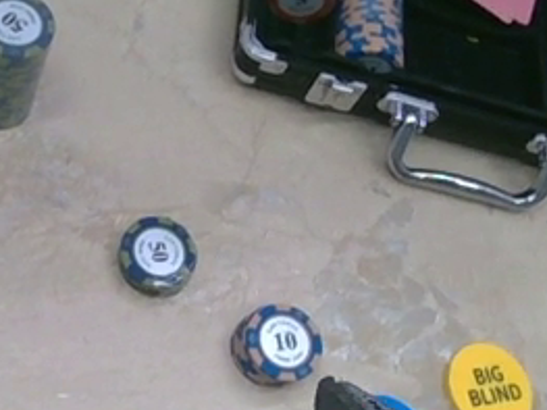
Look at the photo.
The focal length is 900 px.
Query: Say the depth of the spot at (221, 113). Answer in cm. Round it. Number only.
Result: 52
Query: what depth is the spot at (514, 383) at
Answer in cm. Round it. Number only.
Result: 51
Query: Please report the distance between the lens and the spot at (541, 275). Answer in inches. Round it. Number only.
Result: 22
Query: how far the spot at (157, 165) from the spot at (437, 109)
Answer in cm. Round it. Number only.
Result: 17
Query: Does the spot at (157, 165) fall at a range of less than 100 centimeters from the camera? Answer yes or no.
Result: Yes
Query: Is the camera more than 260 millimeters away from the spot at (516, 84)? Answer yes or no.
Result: Yes
